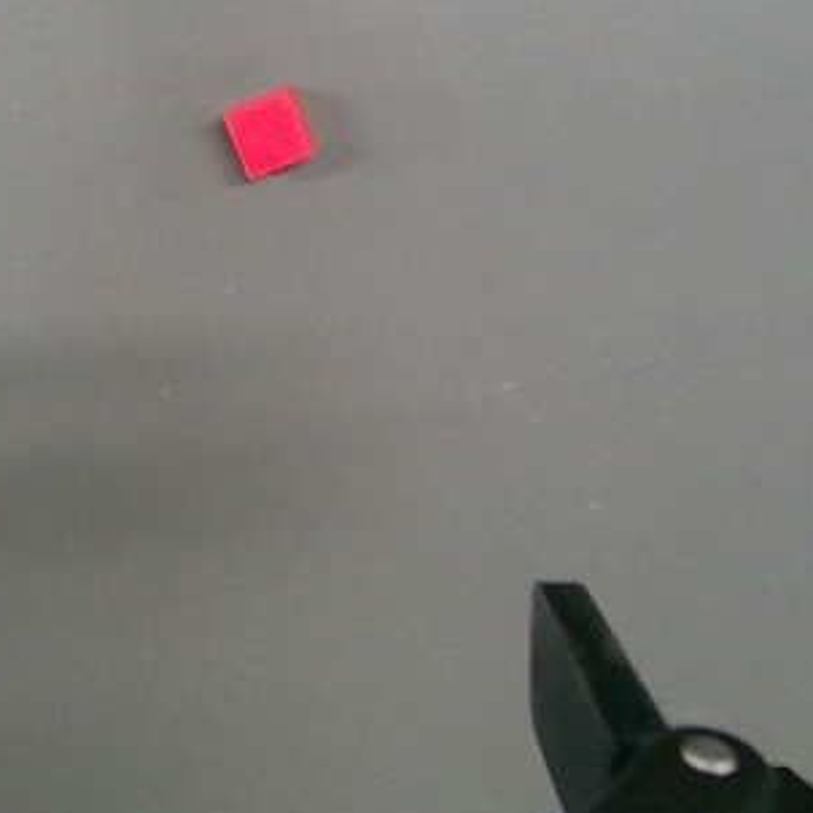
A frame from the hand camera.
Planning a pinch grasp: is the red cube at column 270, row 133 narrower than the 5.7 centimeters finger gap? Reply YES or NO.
YES.
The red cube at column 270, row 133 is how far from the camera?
Close to 530 millimeters.
